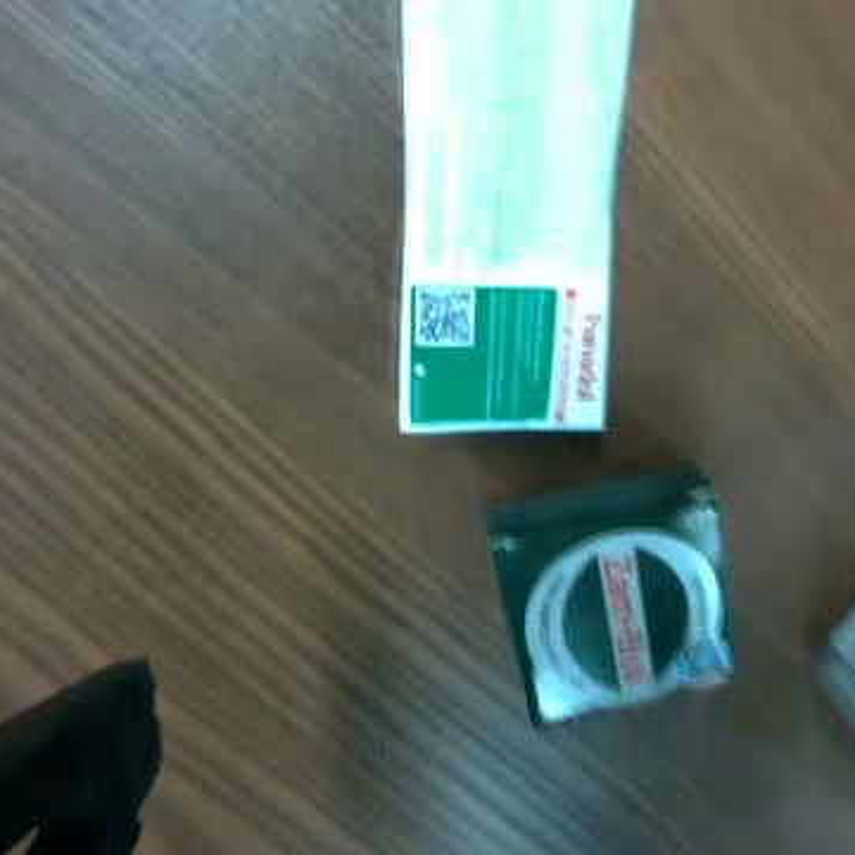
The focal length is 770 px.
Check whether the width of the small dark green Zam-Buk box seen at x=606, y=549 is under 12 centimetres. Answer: yep
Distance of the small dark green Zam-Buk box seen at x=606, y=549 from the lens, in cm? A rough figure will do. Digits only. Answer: 20
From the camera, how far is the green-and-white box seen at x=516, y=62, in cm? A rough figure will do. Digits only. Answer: 16
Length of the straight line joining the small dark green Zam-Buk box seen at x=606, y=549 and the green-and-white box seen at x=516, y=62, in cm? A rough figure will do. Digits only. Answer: 12
